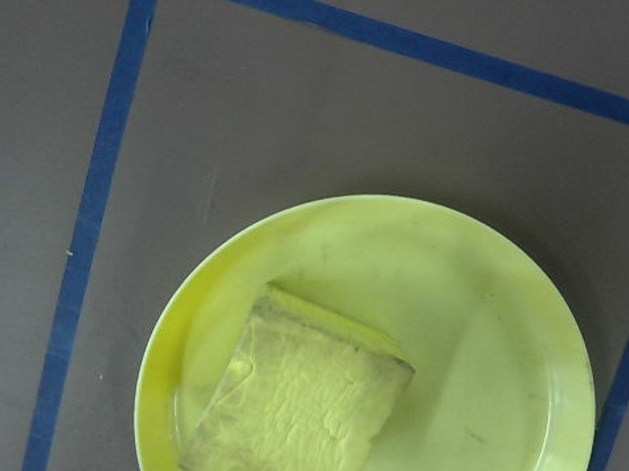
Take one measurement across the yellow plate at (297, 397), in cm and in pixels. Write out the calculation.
Physical span ≈ 18.5 cm
Endpoints: (137, 397), (592, 397)
Span in pixels = 592 - 137 = 455 px
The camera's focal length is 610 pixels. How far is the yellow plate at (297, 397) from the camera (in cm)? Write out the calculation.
Distance = focal length × physical span / span in pixels = 610 × 18.5 / 455 = 24.8 cm
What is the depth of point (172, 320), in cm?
24.1
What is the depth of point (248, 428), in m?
0.209
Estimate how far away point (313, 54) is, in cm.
24.3
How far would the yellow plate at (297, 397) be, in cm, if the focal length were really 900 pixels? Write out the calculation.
Distance = focal length × physical span / span in pixels = 900 × 18.5 / 455 = 36.6 cm
